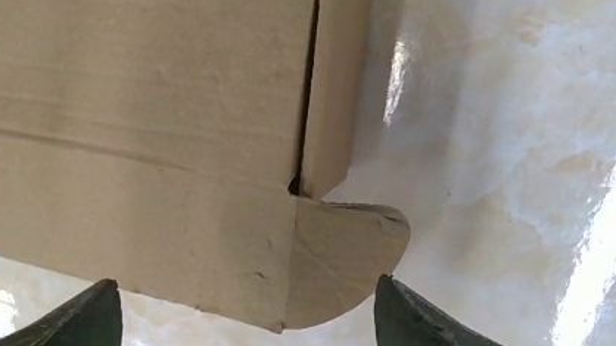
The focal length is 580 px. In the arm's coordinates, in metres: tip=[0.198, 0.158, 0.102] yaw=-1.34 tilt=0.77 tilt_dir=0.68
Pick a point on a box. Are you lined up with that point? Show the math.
Box: pixel (131, 44)
Going straight down, the gripper lands at: (293, 255)
Error right in the image ≈ -0.058 m
Error up in the image ≈ 0.065 m
Image right, in the arm's axes = (cos(yaw), sin(yaw)) = (cos(-1.34), sin(-1.34)) = (0.229, -0.973)
Image up, in the arm's axes = (-sin(yaw), cos(yaw)) = (0.973, 0.229)
Move = error right * image right + error up * image up = -0.058 * (0.229, -0.973) + 0.065 * (0.973, 0.229) = (0.050, 0.071) m
Target = tip + move = (0.198, 0.158) + (0.050, 0.071) = (0.248, 0.229) m
Distance to move = sqrt(0.050^2 + 0.071^2) = 0.087 m
Lined up (within 0.02 m)? 0.087 >= 0.02, so no
